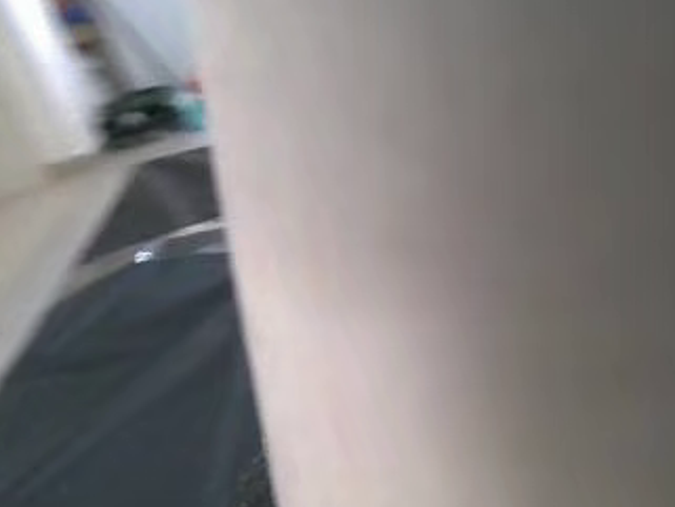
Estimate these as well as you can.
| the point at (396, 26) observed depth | 0.034 metres. |
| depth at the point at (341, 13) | 0.035 metres. |
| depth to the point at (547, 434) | 0.039 metres. |
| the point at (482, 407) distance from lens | 0.040 metres. |
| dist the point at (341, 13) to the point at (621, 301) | 0.017 metres. |
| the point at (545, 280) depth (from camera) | 0.036 metres. |
